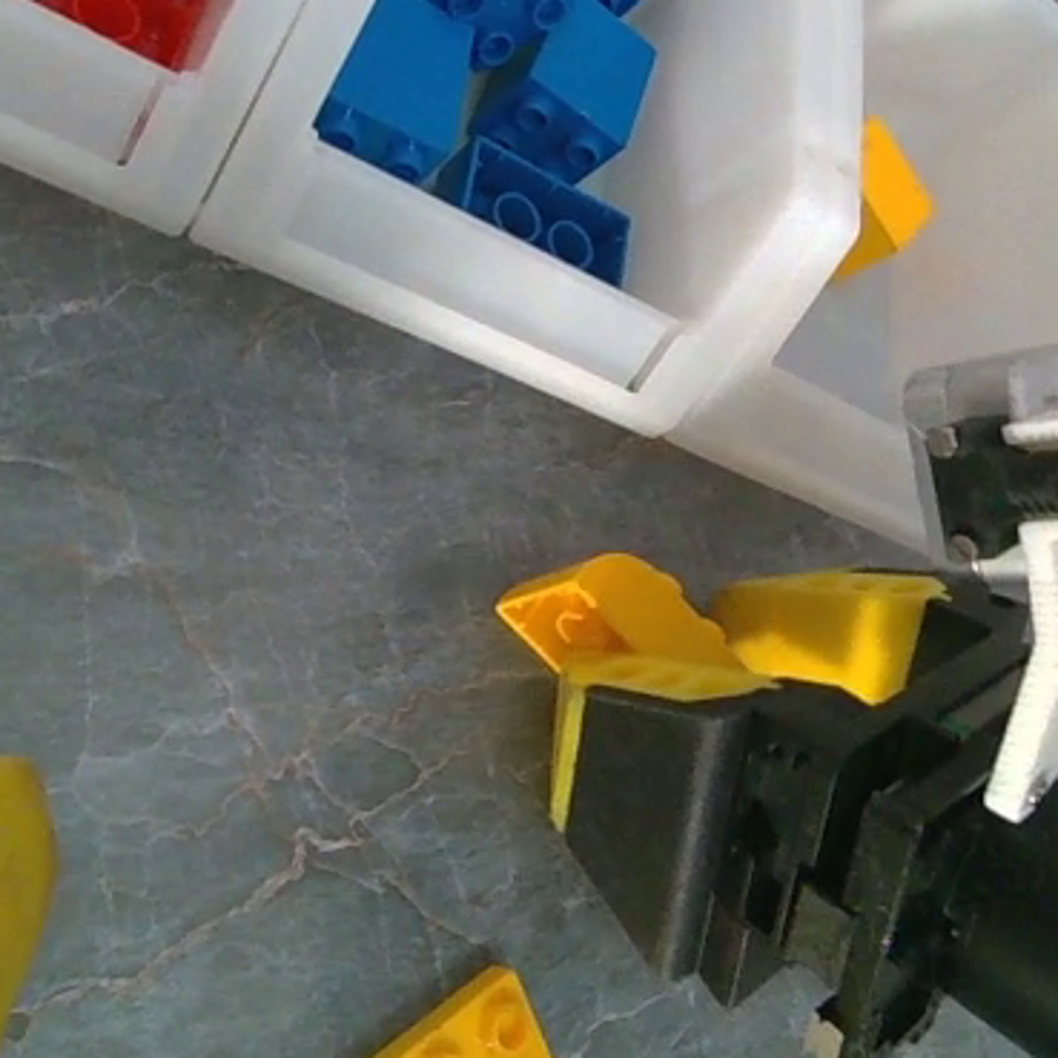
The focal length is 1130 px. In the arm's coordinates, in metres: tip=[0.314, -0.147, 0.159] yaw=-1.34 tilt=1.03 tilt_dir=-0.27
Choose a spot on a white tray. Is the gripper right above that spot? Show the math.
White tray: pixel (626, 377)
Spot straight below the gripper: (93, 846)
Error right in the picture ≈ 0.094 m
Error up in the picture ≈ 0.103 m
Picture right, in the arm's axes = (cos(yaw), sin(yaw)) = (cos(-1.34), sin(-1.34)) = (0.229, -0.973)
Picture up, in the arm's axes = (-sin(yaw), cos(yaw)) = (0.973, 0.229)
Move = error right × picture right + error up × picture up = 0.094 × (0.229, -0.973) + 0.103 × (0.973, 0.229) = (0.122, -0.068) m
Target = tip + move = (0.314, -0.147) + (0.122, -0.068) = (0.436, -0.215) m
Length of the move = √(0.122² + (-0.068)²) = 0.140 m
Lined up (within 0.02 m)? 0.140 ≥ 0.02, so no
